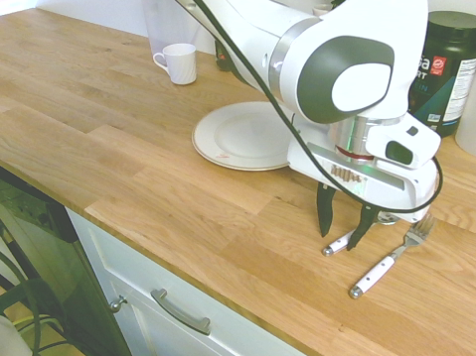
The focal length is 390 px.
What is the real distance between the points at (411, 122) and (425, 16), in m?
0.121
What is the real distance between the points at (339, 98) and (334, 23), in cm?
6.7
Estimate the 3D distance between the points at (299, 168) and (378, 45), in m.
0.230
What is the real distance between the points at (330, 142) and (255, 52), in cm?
16.2
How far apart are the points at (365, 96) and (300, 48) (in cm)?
7.6
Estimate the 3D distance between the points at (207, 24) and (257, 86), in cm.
7.9
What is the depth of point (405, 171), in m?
0.435
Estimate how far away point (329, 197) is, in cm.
54.4
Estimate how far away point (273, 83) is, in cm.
37.5
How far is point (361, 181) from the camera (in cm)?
49.0
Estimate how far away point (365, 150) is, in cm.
44.3
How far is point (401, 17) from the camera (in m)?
0.366
